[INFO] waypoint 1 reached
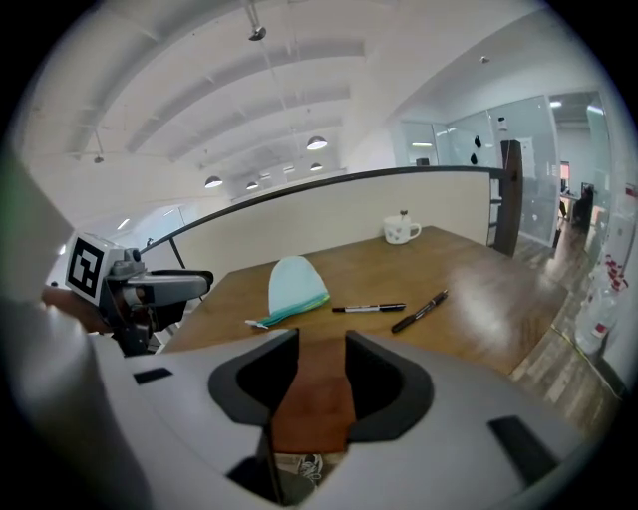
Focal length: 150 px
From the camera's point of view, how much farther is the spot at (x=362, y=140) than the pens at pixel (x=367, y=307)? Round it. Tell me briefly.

I'd say 287 centimetres.

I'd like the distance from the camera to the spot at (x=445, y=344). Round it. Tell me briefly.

The spot at (x=445, y=344) sits about 16 centimetres away.

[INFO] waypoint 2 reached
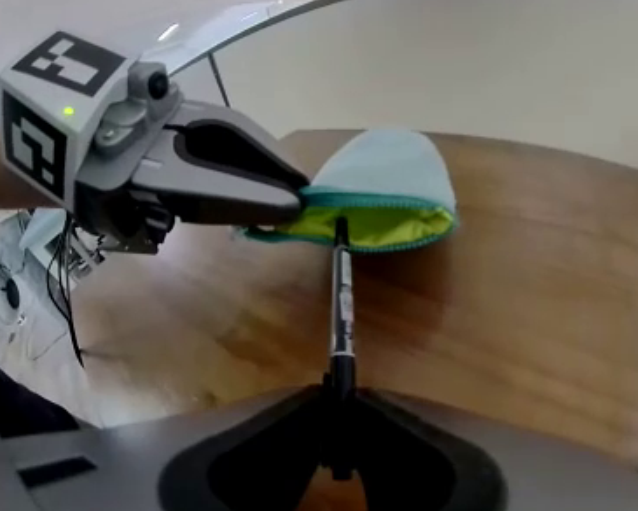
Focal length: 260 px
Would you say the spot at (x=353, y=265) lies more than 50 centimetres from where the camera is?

No

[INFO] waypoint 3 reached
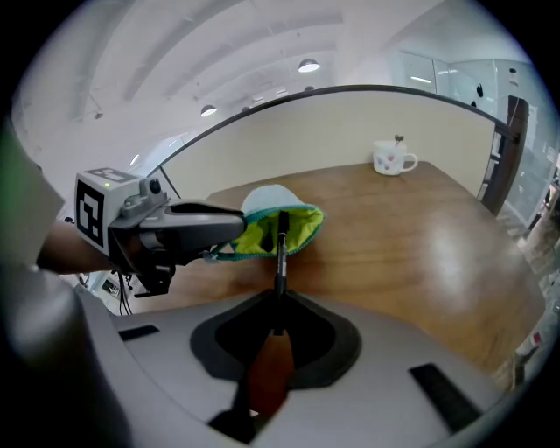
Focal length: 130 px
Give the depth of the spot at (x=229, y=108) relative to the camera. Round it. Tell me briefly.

Approximately 316 centimetres.

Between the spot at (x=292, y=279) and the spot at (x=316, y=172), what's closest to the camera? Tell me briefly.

That would be the spot at (x=292, y=279).

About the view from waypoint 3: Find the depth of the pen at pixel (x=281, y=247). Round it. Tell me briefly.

The camera is 13 centimetres from the pen at pixel (x=281, y=247).

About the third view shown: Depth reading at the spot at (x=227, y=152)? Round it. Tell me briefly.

About 48 centimetres.

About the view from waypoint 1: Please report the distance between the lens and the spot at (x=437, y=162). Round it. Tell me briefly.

Around 267 centimetres.

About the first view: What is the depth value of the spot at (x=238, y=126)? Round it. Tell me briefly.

I'd estimate 274 centimetres.

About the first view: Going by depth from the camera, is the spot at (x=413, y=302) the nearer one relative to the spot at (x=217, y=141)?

Yes

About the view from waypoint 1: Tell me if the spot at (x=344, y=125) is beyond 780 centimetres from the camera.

No

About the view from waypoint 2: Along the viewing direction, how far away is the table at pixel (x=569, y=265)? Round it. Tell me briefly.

I'd estimate 17 centimetres.

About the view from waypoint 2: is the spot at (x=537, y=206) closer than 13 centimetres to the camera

No

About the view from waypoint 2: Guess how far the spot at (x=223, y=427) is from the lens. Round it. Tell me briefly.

7 centimetres from the camera.

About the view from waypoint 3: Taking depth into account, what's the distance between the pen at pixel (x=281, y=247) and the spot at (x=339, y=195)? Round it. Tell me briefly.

It's about 24 centimetres.

